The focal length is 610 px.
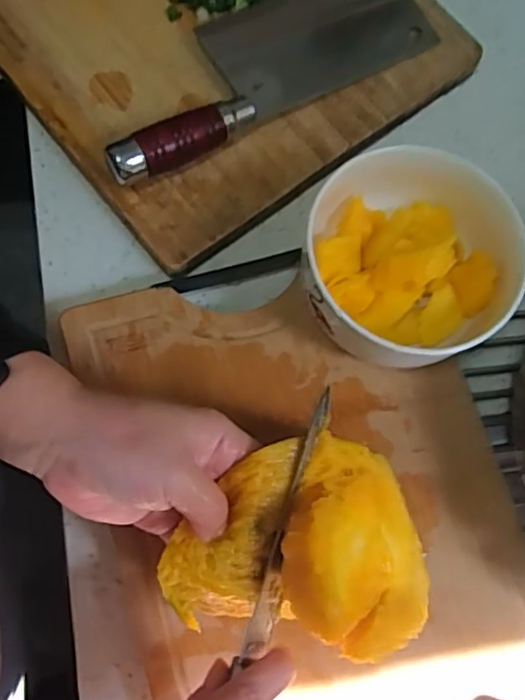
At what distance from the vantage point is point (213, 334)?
392 mm

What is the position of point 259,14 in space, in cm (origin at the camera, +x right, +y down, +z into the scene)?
(-0.3, -24.8, 46.2)

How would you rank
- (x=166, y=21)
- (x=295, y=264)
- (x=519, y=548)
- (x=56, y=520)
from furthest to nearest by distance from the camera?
(x=56, y=520) → (x=166, y=21) → (x=295, y=264) → (x=519, y=548)

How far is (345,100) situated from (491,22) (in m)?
0.160

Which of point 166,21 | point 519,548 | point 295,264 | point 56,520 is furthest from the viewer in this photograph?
point 56,520

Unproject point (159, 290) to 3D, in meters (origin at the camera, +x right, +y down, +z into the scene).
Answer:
(-0.067, -0.038, 0.397)

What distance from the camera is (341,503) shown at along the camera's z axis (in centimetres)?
27.7

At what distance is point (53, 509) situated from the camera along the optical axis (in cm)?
68.1

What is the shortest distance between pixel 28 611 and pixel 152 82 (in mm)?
533

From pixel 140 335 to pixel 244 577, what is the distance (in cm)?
17.4

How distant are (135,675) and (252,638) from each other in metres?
0.125

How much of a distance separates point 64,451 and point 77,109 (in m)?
0.286

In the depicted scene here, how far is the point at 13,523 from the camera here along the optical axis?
670 mm

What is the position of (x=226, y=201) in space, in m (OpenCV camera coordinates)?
(-0.025, -0.102, 0.425)

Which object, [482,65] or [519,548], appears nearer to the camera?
[519,548]

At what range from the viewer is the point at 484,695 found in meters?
0.348

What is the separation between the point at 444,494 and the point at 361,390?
0.080 meters

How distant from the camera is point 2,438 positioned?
256 mm

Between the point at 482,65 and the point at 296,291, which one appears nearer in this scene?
the point at 296,291

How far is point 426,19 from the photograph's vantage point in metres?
0.482

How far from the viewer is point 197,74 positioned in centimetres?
44.8

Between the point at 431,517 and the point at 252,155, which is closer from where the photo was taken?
the point at 431,517

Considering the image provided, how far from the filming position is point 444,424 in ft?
1.286
